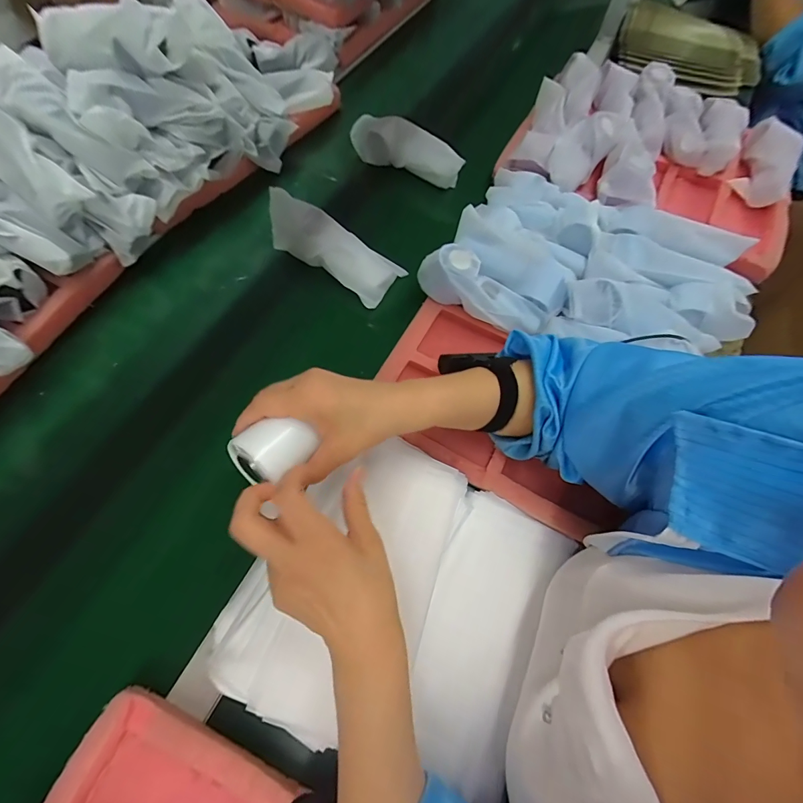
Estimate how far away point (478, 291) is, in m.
0.45
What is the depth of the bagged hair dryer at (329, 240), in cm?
52.8
